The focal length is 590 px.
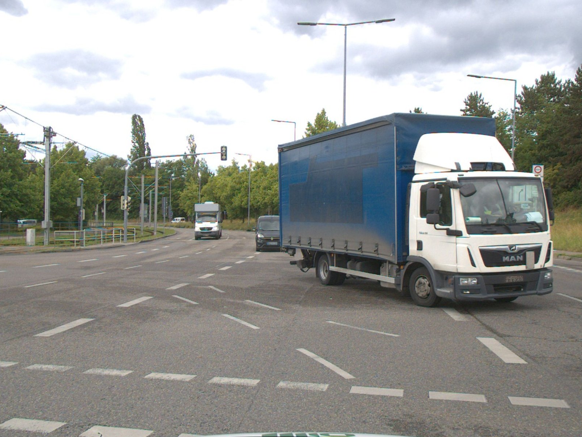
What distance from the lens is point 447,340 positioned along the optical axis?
7.96m

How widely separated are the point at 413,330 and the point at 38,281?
11.8 metres

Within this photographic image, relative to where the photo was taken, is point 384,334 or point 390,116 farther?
point 390,116

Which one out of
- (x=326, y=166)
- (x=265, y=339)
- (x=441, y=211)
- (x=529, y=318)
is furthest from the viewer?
(x=326, y=166)

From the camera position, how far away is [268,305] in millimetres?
11434

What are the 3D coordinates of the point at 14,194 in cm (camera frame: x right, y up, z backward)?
(-2819, 235, -5926)

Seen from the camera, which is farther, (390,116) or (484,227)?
(390,116)

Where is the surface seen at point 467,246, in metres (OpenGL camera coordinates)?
(3.19, -0.48, -10.66)

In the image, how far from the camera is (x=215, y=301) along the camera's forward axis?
12054 millimetres

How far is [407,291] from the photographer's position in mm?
11742

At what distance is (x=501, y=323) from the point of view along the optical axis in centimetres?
947

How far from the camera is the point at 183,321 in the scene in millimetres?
9424

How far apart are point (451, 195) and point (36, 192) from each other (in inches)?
2363

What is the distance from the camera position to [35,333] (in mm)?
8462

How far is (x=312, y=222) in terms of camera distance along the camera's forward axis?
50.7ft

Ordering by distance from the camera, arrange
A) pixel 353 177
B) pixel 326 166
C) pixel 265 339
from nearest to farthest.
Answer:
1. pixel 265 339
2. pixel 353 177
3. pixel 326 166

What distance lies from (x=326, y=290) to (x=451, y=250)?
408 cm

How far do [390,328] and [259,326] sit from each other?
6.51ft

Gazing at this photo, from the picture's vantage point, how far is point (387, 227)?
12.2m

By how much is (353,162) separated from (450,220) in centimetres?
314

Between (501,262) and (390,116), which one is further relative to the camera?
(390,116)

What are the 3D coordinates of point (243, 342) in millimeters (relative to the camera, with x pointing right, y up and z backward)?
(-631, -1576, -7865)

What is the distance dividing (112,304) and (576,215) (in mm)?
47498
